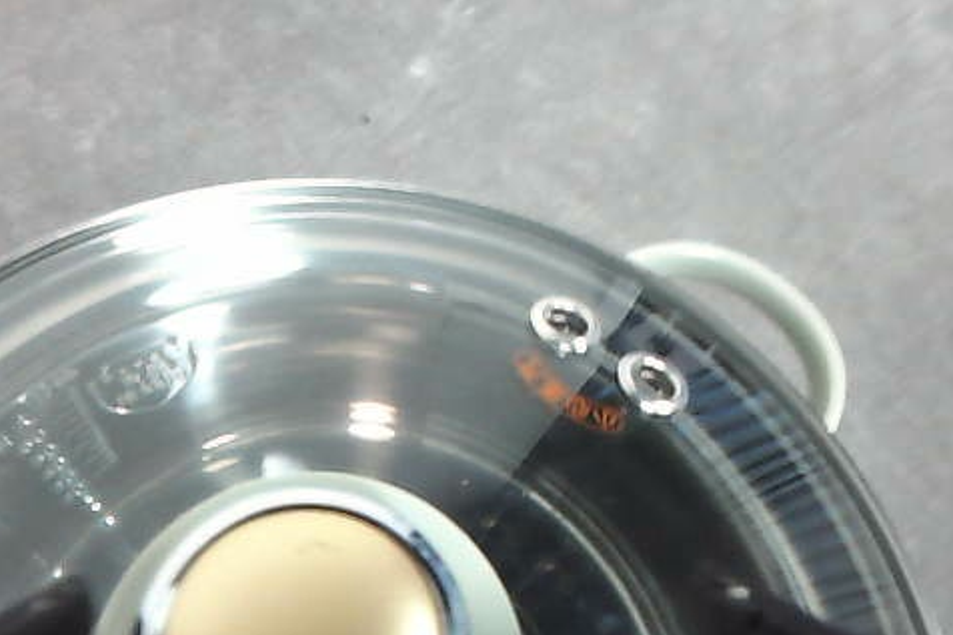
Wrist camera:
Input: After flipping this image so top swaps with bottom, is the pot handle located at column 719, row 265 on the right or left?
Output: Right
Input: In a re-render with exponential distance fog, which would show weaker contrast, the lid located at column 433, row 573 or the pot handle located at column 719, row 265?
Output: The pot handle
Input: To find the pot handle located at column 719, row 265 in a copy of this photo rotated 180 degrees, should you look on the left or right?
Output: Left
